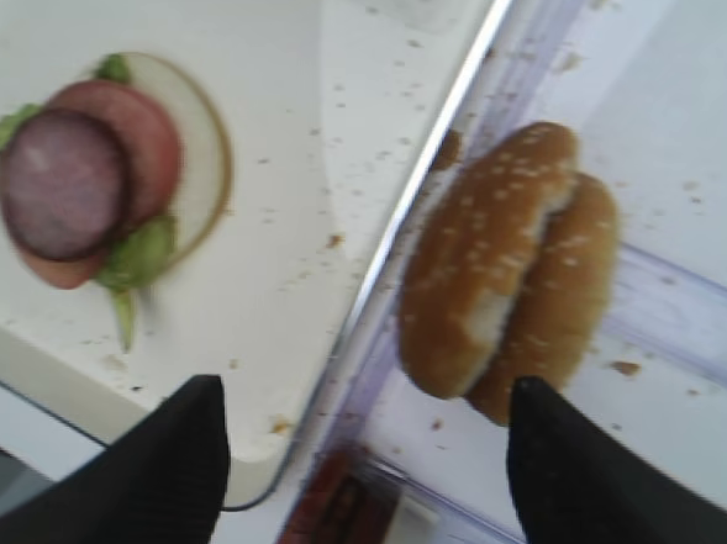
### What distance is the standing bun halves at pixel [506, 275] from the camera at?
roughly 14.5 cm

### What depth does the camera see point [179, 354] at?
roughly 29.5 cm

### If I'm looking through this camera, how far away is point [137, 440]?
roughly 9.1 cm

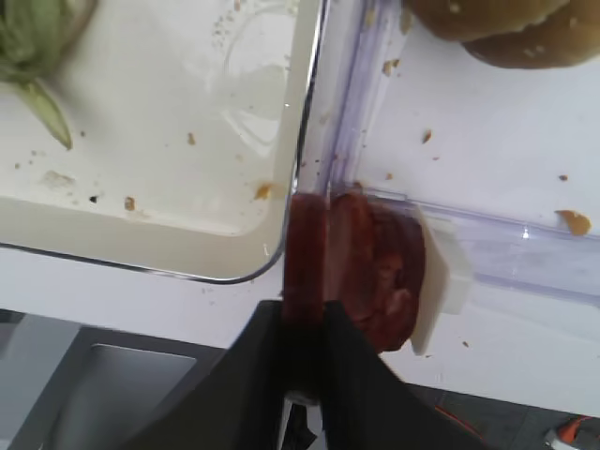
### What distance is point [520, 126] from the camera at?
roughly 18.9 cm

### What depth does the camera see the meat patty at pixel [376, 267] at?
roughly 15.2 cm

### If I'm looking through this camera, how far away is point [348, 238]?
roughly 15.4 cm

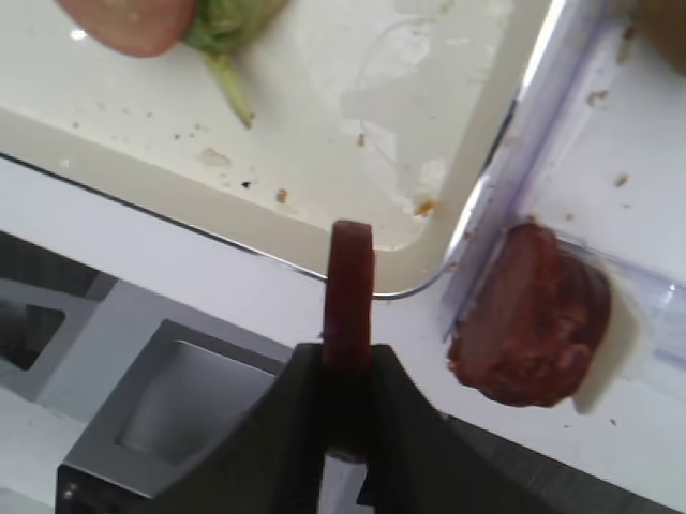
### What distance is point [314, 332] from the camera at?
roughly 26.0 cm

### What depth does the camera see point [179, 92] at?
roughly 21.8 cm

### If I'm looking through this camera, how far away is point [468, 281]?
roughly 23.0 cm

